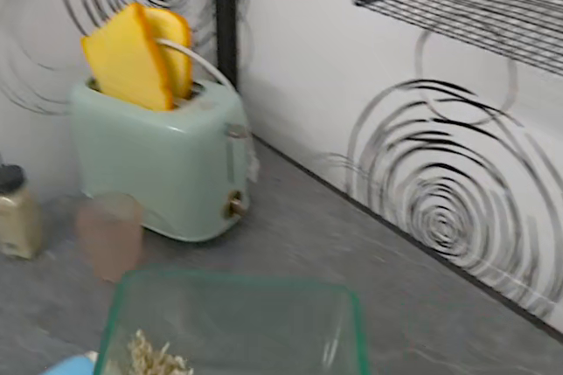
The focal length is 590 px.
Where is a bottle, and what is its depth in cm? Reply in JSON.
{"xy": [15, 216], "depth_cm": 69.9}
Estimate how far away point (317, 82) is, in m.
0.849
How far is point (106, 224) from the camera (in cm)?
70.0
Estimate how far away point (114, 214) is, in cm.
69.7
